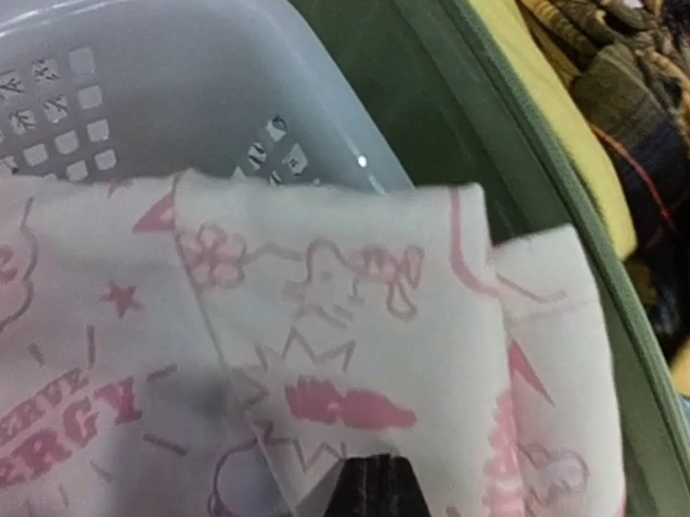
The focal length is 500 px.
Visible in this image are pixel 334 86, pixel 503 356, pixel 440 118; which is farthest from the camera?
pixel 440 118

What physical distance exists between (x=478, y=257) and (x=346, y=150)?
0.139ft

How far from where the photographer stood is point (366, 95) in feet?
0.533

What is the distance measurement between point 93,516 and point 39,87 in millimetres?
110

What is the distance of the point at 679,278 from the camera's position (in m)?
0.130

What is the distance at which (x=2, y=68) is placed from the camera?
97 mm

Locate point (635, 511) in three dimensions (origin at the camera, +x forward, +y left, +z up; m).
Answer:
(0.119, -0.086, -0.079)

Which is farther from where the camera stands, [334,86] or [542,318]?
[334,86]

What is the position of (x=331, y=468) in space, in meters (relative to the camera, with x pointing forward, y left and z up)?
(0.094, 0.003, -0.042)

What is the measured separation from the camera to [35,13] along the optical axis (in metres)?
0.094

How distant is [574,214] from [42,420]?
0.138m

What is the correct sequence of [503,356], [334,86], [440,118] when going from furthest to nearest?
[440,118] > [334,86] > [503,356]

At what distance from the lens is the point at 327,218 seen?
8.7 cm

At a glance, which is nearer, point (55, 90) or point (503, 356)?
point (503, 356)

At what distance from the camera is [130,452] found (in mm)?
105

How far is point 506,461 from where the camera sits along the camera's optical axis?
89 mm

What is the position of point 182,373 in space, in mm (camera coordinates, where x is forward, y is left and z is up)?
(102, 35, -25)

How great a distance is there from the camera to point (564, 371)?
0.087 metres

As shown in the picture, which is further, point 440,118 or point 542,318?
point 440,118

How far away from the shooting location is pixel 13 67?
0.324 feet

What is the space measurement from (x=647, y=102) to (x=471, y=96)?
60 mm

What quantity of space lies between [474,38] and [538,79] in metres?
0.029

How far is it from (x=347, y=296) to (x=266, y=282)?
1.6 cm
